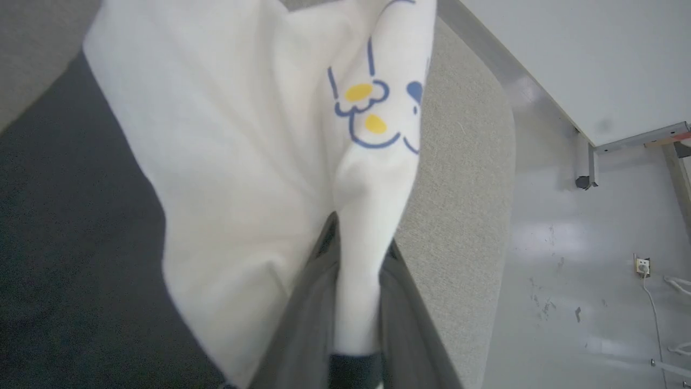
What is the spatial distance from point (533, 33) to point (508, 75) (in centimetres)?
16.1

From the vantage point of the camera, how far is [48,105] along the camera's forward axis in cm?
11.1

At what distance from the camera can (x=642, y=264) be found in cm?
131.8

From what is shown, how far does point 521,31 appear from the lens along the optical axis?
765mm

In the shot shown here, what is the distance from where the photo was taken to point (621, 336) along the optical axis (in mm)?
1036

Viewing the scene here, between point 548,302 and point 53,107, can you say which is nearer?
point 53,107

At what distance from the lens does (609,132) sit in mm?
953

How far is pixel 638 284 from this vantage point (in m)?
1.261

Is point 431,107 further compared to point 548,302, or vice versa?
point 548,302

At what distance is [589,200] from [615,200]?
290 mm

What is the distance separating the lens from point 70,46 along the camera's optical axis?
4.67 inches

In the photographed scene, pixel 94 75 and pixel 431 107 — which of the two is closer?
pixel 94 75

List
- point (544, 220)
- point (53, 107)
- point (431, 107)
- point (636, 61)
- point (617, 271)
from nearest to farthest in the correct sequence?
point (53, 107), point (431, 107), point (636, 61), point (544, 220), point (617, 271)

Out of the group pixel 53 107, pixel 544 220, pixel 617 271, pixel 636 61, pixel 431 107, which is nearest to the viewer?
pixel 53 107

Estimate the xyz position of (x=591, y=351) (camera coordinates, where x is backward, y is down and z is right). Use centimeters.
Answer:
(-93.8, 58.5, 91.8)

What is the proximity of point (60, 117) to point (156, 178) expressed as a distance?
0.049 meters

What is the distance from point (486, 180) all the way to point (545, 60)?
0.832 meters

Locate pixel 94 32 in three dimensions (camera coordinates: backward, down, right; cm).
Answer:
(-11.8, -7.5, -11.6)

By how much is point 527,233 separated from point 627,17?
64.7 cm

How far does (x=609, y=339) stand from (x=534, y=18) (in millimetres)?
1246

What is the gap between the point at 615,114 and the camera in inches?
34.75

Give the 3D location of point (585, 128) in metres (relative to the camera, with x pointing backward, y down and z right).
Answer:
(-0.979, -0.247, 0.916)

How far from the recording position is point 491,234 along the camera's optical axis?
27.4 cm
